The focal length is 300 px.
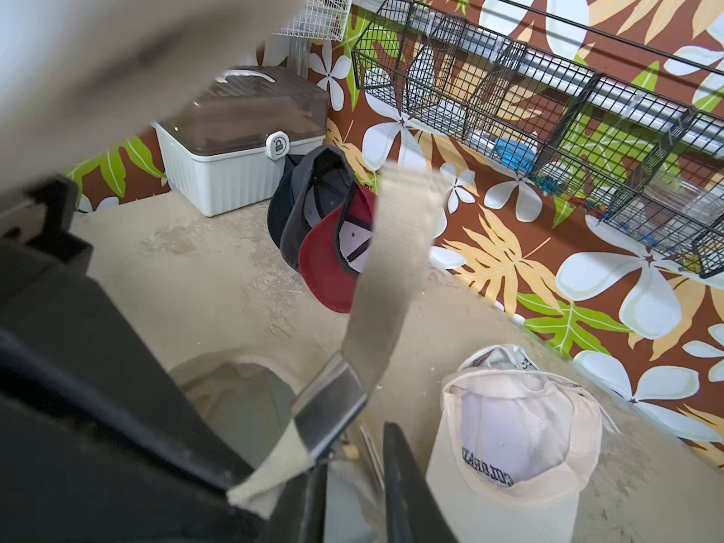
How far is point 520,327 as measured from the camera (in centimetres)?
67.2

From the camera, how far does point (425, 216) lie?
0.07m

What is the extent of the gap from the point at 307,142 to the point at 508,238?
0.47 metres

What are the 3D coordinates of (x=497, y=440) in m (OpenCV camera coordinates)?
(0.193, 0.226, 0.443)

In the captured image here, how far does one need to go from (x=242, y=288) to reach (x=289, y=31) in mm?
431

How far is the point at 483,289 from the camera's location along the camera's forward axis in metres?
0.71

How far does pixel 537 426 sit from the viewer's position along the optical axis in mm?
444

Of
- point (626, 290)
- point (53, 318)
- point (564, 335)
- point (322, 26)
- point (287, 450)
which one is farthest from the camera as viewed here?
point (564, 335)

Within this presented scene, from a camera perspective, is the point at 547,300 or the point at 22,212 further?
the point at 547,300

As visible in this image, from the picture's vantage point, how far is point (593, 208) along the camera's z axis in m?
0.41

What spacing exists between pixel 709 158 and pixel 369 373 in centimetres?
58.3

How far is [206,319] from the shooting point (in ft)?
1.51

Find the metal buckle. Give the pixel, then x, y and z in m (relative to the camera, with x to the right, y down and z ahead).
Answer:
(329, 413), at (-0.009, 0.034, 0.079)

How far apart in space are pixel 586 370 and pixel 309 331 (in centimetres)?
56.6

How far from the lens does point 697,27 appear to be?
1.272 feet

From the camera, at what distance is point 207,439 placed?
0.07 m

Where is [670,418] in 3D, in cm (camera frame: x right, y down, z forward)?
(56.6, 25.2, 57.6)
